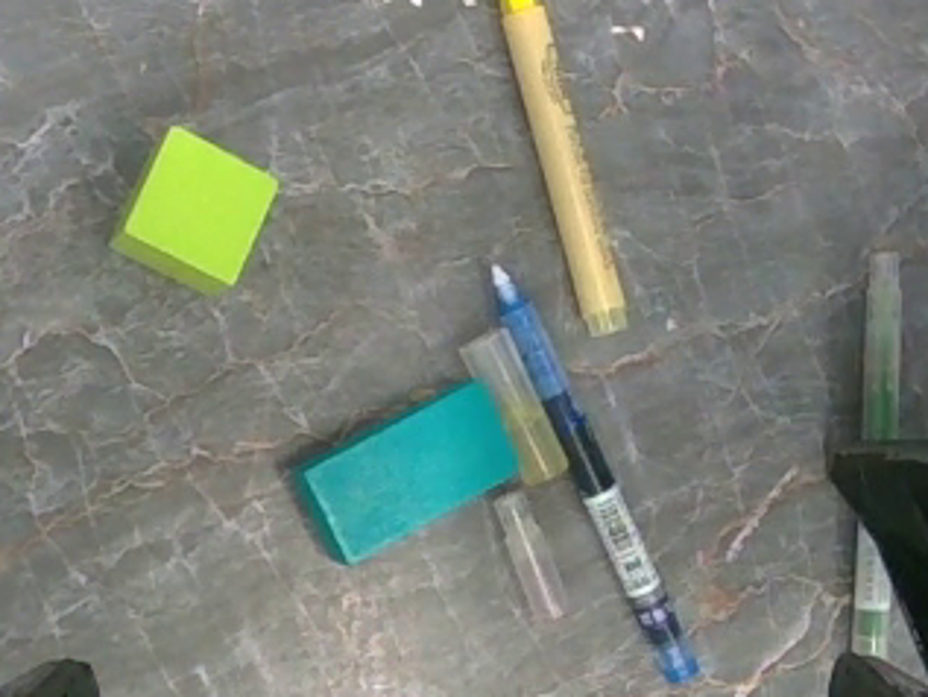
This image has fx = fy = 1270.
If the robot clears objects from right to left in the image, which does it pick first, the teal block seen at (405,470) or the lime cube seen at (194,206)? Answer: The teal block
If the image is turned a quarter turn clockwise, does the lime cube seen at (194,206) end up lower or higher than the teal block seen at (405,470)? Answer: Higher
